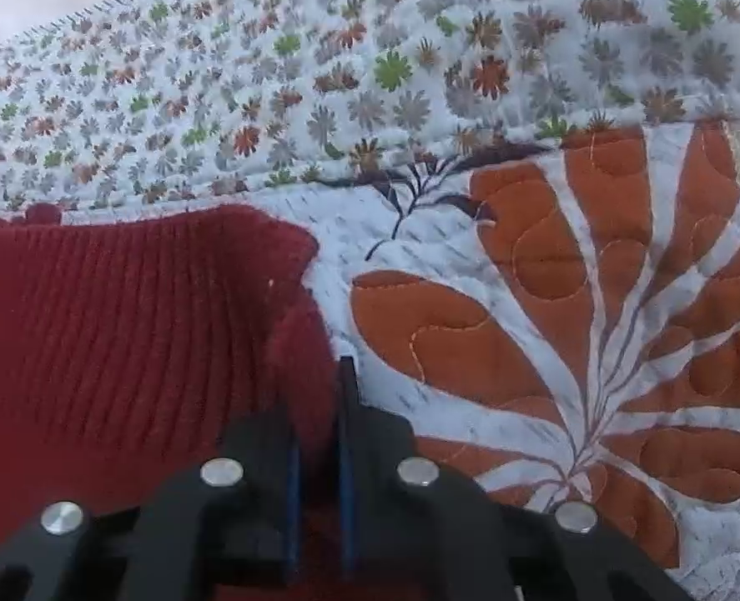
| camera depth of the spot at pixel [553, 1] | 13.6cm |
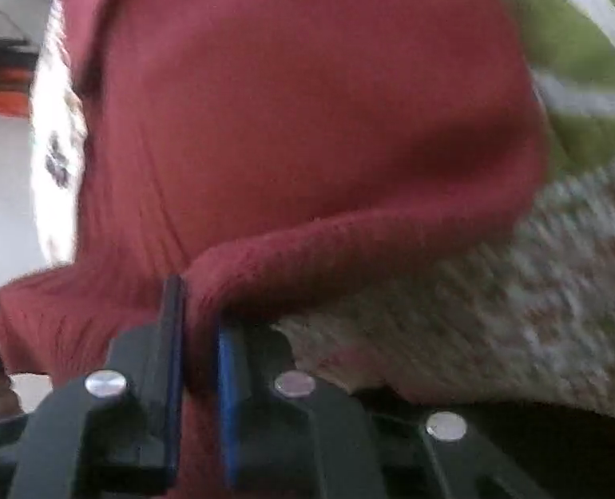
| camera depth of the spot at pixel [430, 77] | 16.5cm |
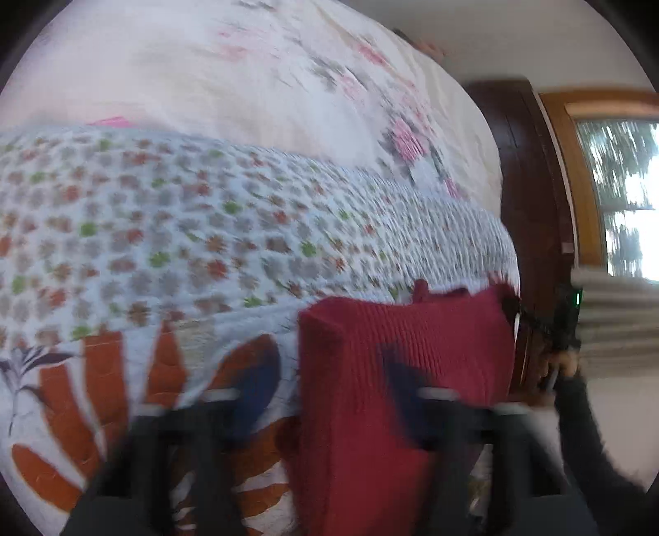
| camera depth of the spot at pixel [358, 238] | 23.0cm |
